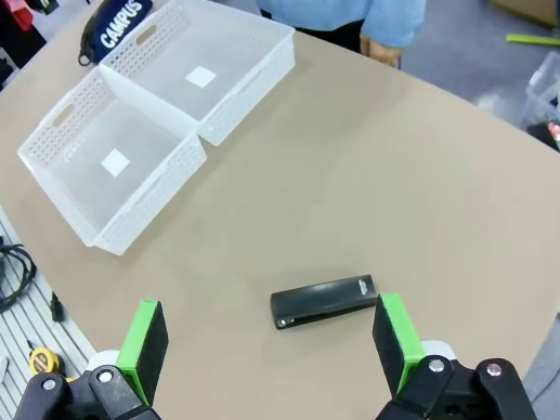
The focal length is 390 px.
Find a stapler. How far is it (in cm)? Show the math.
Location: (323, 301)
Endpoints: (272, 312), (374, 287)
Apparent size = sqrt((374 - 272)**2 + (312 - 287)**2) = 105 px
Real size ~ 11.3 cm
Depth = focal length * real size / apparent size = 390 * 11.3 / 105 = 42.0 cm
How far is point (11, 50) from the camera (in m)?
1.635
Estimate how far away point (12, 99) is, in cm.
81.4
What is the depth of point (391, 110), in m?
0.535
